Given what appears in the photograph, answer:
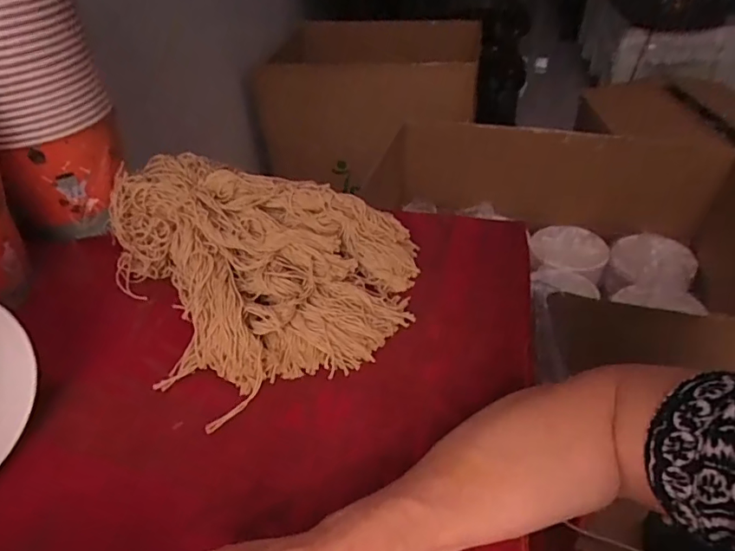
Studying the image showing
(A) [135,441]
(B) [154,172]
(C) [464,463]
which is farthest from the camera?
(B) [154,172]

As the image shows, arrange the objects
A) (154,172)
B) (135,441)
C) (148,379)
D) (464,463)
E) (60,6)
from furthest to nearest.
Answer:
1. (154,172)
2. (60,6)
3. (148,379)
4. (135,441)
5. (464,463)

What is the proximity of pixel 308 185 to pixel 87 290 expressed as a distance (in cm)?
26.6

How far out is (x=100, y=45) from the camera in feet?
5.166

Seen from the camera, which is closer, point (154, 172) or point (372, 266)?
point (372, 266)

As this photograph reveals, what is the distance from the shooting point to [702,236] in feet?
3.620

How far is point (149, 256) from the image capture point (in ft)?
1.707

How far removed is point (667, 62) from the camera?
2.212 meters

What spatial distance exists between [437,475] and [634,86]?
1872 millimetres

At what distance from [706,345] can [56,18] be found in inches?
33.45

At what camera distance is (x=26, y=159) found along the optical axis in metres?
0.521

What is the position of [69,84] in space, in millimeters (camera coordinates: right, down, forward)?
(-309, -198, 515)

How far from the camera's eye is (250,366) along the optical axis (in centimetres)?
42.8

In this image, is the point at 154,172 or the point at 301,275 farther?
the point at 154,172

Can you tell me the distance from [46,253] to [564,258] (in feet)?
3.097

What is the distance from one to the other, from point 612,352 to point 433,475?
1.656ft

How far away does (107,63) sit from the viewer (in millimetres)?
1582

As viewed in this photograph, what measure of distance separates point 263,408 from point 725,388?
313mm

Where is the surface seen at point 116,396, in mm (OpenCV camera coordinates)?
(-217, 105, 430)

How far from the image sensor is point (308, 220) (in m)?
0.520

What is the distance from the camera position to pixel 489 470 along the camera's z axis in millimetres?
301

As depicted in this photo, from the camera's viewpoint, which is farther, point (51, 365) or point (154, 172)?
point (154, 172)

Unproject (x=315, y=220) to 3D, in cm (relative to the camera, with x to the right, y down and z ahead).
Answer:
(-5.4, -5.7, 52.0)
